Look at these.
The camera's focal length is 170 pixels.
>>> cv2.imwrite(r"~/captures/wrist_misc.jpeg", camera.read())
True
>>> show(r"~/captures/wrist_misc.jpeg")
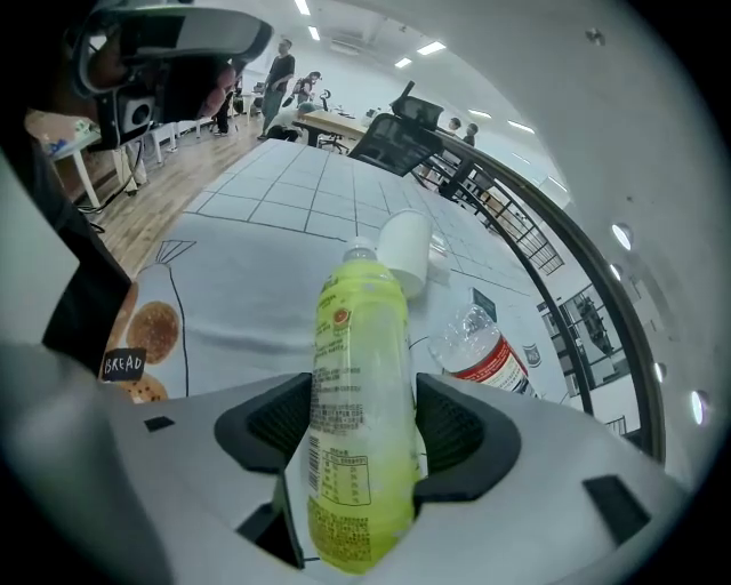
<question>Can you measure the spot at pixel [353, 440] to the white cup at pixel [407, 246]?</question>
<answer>Roughly 16.7 cm.</answer>
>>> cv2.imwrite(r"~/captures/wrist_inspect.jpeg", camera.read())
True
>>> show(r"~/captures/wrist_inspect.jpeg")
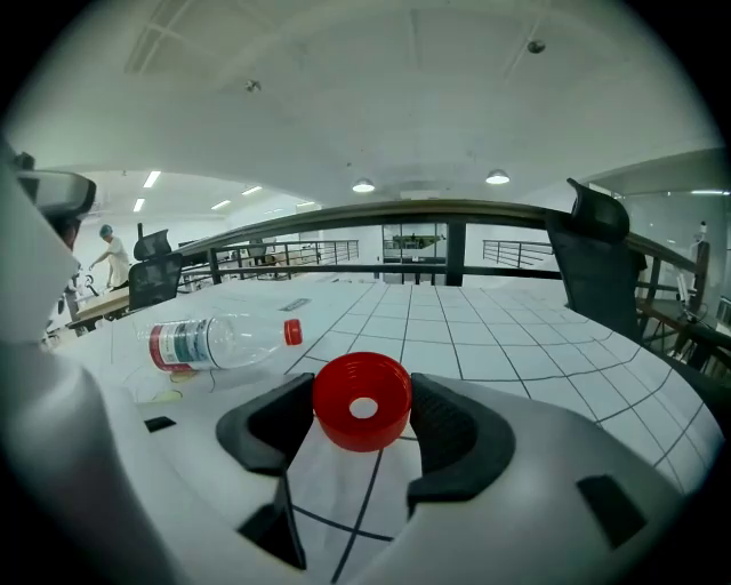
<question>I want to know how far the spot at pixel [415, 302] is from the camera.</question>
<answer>Roughly 37.3 cm.</answer>
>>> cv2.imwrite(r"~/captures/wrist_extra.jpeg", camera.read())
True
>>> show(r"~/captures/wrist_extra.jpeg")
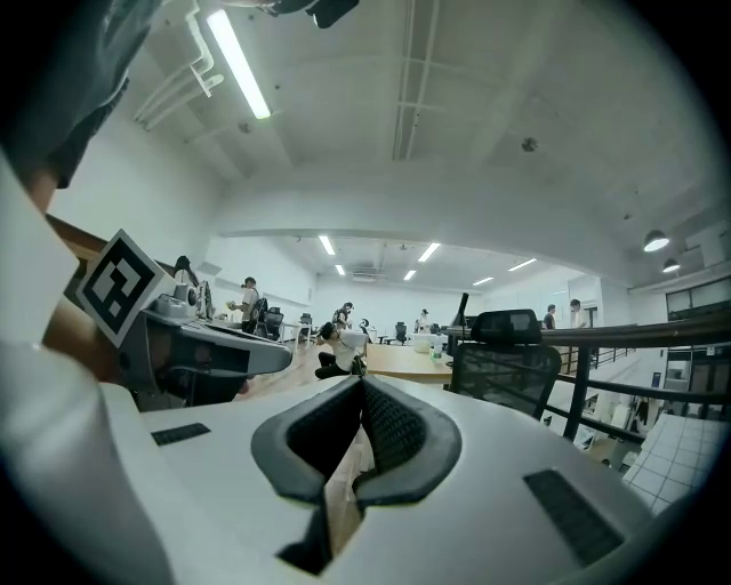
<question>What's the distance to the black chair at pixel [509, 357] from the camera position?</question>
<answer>Roughly 61.2 cm.</answer>
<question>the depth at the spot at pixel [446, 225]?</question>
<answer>Roughly 204.6 cm.</answer>
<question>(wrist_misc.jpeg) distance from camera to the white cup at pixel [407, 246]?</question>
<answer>Roughly 17.5 cm.</answer>
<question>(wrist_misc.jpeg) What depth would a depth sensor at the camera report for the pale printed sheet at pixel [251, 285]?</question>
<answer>Roughly 13.7 cm.</answer>
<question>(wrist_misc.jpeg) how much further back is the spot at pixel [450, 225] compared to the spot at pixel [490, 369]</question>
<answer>Roughly 28.8 cm.</answer>
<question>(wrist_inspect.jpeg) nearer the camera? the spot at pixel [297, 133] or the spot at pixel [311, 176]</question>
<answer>The spot at pixel [297, 133].</answer>
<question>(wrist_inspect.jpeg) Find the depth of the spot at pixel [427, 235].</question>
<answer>Roughly 691.9 cm.</answer>
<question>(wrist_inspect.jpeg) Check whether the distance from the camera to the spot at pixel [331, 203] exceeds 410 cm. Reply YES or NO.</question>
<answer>YES.</answer>
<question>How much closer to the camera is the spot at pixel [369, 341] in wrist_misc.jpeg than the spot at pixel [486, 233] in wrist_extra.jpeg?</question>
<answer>193.3 cm.</answer>
